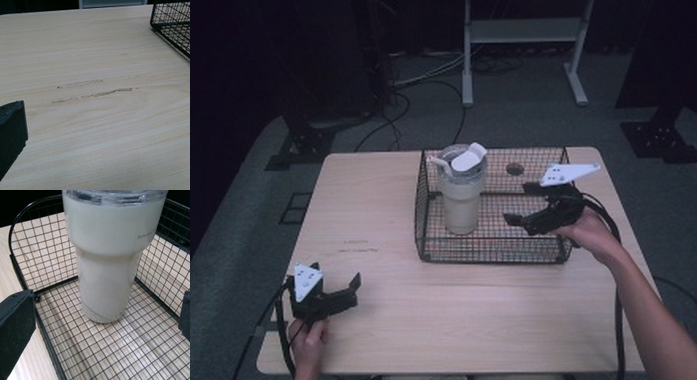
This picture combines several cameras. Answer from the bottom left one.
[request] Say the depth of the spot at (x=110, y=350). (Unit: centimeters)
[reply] 25.4 centimeters
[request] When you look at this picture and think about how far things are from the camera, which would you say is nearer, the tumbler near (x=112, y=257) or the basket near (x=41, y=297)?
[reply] The tumbler
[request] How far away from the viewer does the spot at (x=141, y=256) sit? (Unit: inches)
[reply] 16.4 inches
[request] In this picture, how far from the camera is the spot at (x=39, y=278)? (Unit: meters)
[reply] 0.356 meters
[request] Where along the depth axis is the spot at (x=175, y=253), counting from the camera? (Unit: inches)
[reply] 16.6 inches
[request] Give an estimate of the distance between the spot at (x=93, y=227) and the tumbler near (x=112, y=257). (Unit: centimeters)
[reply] 3.6 centimeters
